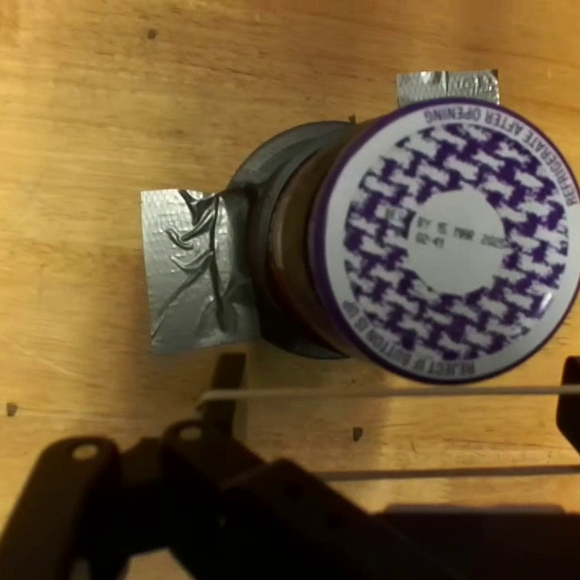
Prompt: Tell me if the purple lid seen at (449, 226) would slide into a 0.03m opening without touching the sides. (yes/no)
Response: no

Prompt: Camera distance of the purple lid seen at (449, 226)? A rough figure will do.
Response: 13cm

